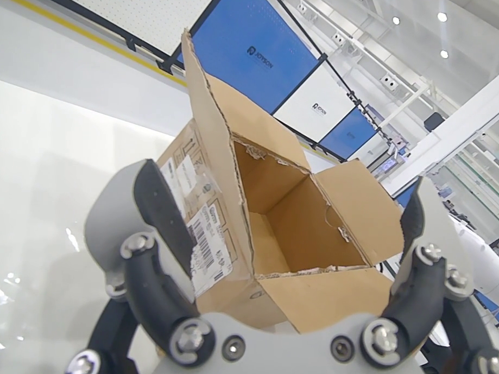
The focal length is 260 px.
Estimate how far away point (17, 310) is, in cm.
20.7
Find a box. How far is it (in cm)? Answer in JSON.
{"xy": [290, 244], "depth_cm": 56.1}
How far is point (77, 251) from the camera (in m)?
0.278
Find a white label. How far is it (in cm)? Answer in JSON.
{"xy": [210, 262], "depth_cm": 25.5}
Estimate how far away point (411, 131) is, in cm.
721.0
